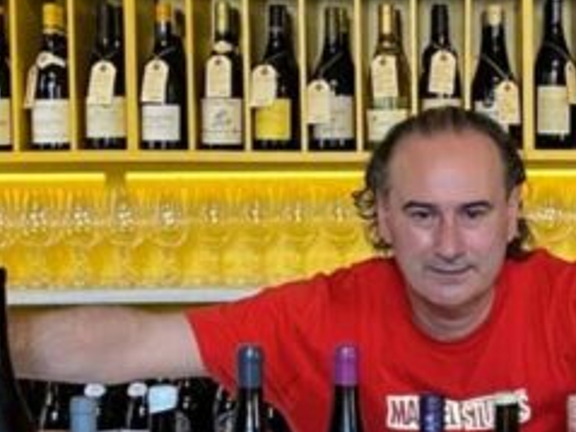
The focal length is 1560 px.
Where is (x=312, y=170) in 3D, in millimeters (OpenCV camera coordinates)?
(43, -81, 2761)

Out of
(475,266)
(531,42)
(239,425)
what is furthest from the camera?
(531,42)

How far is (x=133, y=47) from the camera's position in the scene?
8.70 ft

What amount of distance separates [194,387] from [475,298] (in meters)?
1.25

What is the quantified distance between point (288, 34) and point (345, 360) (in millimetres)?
1701

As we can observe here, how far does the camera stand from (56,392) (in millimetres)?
2769

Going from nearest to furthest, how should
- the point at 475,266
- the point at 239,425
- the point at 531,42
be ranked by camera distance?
the point at 239,425 → the point at 475,266 → the point at 531,42

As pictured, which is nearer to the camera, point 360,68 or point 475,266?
point 475,266

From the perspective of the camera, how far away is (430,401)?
1.10 m

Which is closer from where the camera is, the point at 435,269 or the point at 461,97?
the point at 435,269

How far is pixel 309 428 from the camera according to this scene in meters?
1.70

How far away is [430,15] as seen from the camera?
2.78 m

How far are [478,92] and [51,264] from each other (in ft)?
2.71

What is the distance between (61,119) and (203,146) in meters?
0.24

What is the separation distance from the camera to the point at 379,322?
1.67 m

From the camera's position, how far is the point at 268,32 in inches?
109

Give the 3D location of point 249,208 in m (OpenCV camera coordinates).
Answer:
(-0.07, -0.01, 2.73)

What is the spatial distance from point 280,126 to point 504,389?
1.11 m

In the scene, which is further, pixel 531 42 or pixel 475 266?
pixel 531 42

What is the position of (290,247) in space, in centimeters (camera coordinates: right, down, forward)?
(0, 6, 283)

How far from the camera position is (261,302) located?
1.72m

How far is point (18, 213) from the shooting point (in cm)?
274

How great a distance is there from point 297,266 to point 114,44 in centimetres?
51
